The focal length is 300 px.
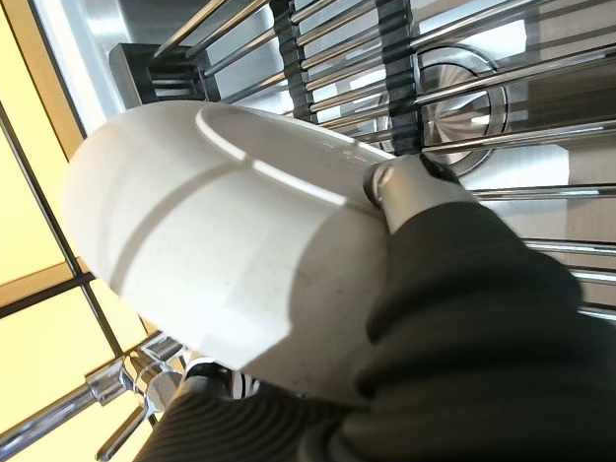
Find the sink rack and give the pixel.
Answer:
[465, 90]

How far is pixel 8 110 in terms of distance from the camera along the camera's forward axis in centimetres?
29.7

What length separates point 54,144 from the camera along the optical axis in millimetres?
324

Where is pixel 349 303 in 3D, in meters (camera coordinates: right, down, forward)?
(0.010, 0.018, 0.075)

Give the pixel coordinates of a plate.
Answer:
[210, 262]

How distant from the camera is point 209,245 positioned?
0.078 metres

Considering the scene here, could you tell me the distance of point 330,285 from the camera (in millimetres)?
75

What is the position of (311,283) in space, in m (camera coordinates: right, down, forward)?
(0.001, 0.013, 0.075)

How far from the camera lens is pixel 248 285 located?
2.94 inches

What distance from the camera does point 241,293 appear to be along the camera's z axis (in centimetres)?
7.5

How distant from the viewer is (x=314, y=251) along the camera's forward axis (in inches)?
3.03

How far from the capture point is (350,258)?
3.05 inches
